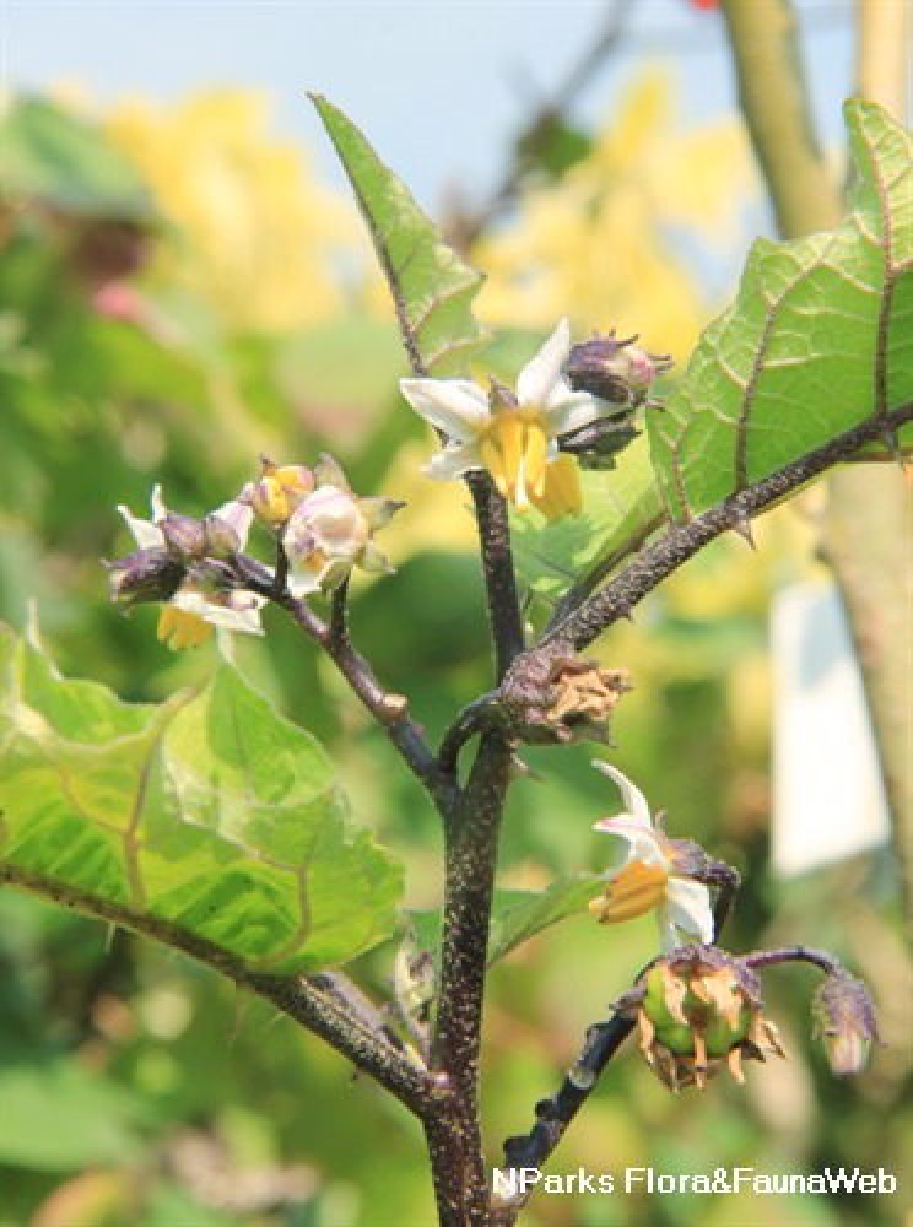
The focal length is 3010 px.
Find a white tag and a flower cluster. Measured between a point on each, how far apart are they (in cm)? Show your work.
White tag: at (820, 737), depth ≈ 59.2 cm
Flower cluster: at (700, 973), depth ≈ 29.6 cm
Offset in the image plane ≈ 4.9 cm
Depth offset = 59.2 - 29.6 = 29.6 cm
Total distance = √(offset in the image plane² + depth offset²) = √(4.9² + 29.6²) = 30.0 cm
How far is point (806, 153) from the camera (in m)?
0.53
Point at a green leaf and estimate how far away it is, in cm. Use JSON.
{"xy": [411, 258], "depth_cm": 32.1}
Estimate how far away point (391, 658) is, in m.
0.67
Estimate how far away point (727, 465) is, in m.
0.31
